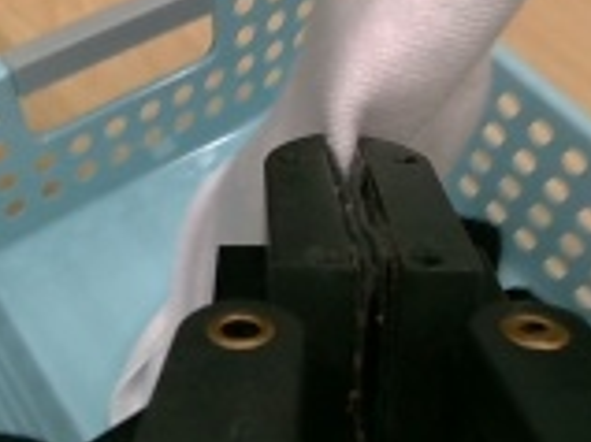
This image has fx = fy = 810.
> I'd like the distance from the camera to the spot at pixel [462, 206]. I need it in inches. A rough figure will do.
About 13 in
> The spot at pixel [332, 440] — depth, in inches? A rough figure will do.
About 3 in
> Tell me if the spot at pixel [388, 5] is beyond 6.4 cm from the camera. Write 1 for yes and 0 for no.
1
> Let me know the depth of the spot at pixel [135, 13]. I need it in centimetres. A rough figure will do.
About 27 cm
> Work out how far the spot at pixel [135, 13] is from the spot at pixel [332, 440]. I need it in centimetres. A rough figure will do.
About 22 cm
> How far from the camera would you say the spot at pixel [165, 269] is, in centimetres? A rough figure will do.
About 31 cm
